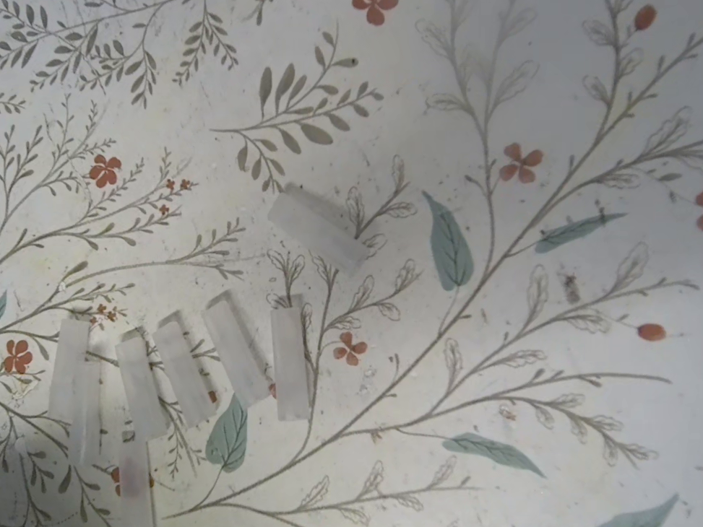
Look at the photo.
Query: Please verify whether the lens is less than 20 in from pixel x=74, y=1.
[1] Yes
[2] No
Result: 1
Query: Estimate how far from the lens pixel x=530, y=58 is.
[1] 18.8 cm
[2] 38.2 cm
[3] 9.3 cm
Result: 1
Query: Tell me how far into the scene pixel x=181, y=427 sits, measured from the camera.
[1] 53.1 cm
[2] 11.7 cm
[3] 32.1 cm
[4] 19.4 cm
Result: 4
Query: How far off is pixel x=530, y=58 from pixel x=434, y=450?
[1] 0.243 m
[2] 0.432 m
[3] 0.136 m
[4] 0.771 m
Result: 3
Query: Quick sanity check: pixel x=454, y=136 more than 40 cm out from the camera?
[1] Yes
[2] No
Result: 2
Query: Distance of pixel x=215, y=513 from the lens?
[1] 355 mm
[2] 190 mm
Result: 2
